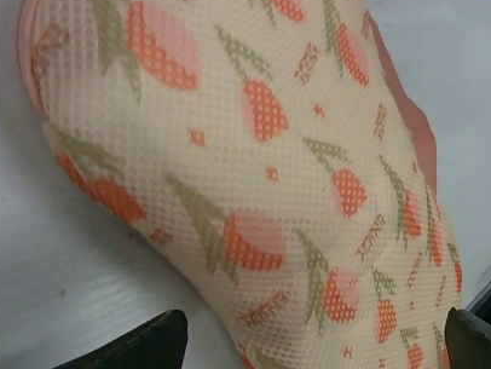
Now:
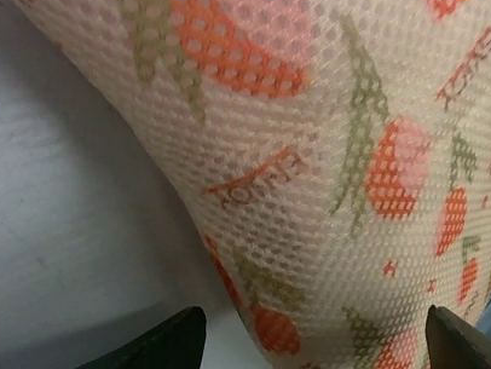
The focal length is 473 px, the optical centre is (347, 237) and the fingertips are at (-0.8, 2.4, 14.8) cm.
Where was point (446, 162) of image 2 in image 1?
[371, 286]
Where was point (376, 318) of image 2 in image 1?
out of view
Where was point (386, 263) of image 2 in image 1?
[344, 349]
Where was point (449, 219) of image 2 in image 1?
[383, 319]
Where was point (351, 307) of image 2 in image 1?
out of view
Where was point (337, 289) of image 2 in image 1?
[316, 367]
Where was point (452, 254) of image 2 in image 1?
[394, 341]
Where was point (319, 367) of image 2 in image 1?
out of view
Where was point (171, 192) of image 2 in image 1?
[219, 320]
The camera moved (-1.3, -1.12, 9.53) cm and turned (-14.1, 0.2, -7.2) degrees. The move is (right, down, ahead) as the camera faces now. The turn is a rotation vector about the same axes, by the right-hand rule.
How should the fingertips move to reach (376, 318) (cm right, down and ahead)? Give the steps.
In image 1: out of view, so can't triangulate
Depth by eye ~ 14.1 cm
Right of the camera = (x - centre x) * depth / focal length = (376 - 347) * 14.1 / 473 = 0.9 cm
Down from the camera = (y - centre y) * depth / focal length = (318 - 237) * 14.1 / 473 = 2.4 cm
Offset = (right, down, depth) - fingertips = (0.9, 2.4, 14.1) - (-0.8, 2.4, 14.8) = (1.7, 0.0, -0.7) cm
Is that point where the fingertips would close? yes
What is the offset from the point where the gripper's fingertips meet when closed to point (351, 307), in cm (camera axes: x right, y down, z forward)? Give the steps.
In image 1: out of view, so can't triangulate
Depth by eye ~ 13.3 cm
Right of the camera = (x - centre x) * depth / focal length = (351 - 347) * 13.3 / 473 = 0.1 cm
Down from the camera = (y - centre y) * depth / focal length = (307 - 237) * 13.3 / 473 = 2.0 cm
Offset = (right, down, depth) - fingertips = (0.1, 2.0, 13.3) - (-0.8, 2.4, 14.8) = (0.9, -0.4, -1.5) cm
Is that point where the fingertips would close? maybe
